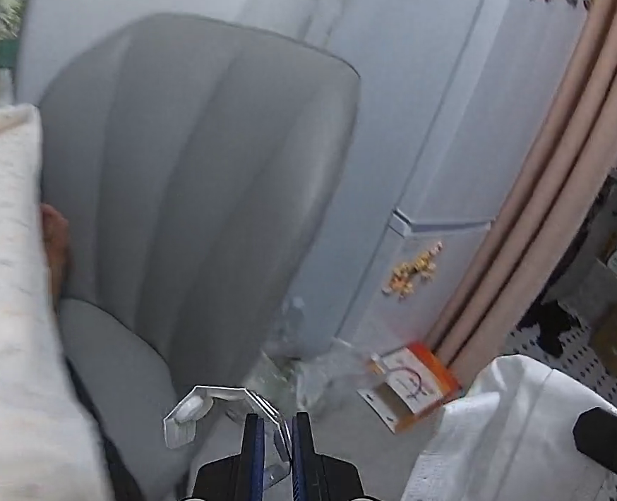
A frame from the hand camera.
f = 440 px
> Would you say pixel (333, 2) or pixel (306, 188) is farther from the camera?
Pixel (333, 2) is further.
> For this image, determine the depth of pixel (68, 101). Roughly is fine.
Roughly 0.53 metres from the viewpoint.
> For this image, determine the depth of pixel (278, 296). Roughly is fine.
Approximately 0.42 metres.
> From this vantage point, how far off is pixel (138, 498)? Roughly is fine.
Pixel (138, 498) sits about 0.35 metres away.
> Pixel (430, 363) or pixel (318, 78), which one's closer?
Pixel (318, 78) is nearer.
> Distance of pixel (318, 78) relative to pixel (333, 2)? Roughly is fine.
About 0.66 metres.
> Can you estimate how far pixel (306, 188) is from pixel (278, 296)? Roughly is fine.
Roughly 0.11 metres.
